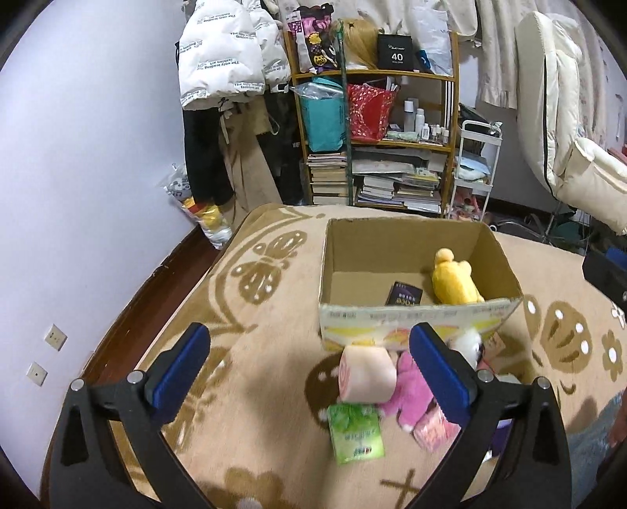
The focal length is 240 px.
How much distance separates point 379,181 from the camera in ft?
3.526

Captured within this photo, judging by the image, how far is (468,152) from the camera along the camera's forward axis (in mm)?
936

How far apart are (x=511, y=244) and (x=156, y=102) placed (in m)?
1.409

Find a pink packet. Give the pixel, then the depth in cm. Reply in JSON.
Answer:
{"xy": [435, 431], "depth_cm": 18.5}

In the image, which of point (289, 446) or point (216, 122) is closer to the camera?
point (289, 446)

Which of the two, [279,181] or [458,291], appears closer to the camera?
[458,291]

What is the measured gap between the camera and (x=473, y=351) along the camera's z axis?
0.230 metres

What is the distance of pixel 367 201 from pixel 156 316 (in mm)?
1168

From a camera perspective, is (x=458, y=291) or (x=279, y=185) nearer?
(x=458, y=291)

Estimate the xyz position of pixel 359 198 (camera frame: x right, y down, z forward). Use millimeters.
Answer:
(240, -279, 1147)

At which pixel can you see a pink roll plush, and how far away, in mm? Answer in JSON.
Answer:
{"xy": [368, 376], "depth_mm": 214}

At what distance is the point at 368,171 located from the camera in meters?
1.047

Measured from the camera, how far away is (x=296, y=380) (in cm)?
28.1

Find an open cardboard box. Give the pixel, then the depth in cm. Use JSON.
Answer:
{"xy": [404, 243], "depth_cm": 33.7}

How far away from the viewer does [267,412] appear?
0.251 m

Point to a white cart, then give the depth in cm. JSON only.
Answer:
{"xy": [474, 168], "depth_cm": 85.0}

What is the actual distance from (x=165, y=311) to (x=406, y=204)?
126.7 centimetres

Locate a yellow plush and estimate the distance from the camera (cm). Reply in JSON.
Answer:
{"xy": [455, 282], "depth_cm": 26.6}

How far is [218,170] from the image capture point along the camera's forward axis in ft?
3.096

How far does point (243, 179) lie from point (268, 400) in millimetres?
1004

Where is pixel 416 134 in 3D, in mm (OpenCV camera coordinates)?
(471, -536, 898)

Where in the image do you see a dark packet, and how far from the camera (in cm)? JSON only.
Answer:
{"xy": [404, 295], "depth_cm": 32.7}

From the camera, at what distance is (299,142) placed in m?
1.058
